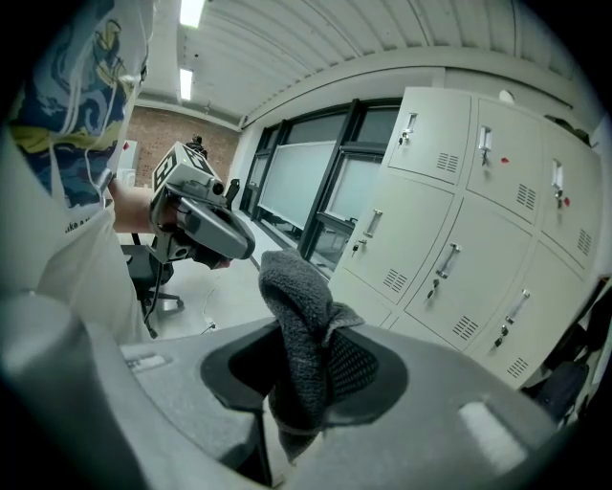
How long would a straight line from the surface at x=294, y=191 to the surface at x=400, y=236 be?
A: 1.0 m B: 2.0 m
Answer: B
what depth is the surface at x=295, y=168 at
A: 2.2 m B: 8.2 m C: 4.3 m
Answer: A
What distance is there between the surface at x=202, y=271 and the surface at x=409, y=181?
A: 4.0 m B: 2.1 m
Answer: B
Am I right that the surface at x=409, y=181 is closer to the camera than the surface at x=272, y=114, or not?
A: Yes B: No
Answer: A
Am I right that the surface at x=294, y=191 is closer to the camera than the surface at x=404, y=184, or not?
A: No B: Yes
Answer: A
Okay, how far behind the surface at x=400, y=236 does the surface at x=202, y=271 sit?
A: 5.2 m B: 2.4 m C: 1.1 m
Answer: C
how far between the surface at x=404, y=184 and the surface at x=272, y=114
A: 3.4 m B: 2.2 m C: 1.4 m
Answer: A
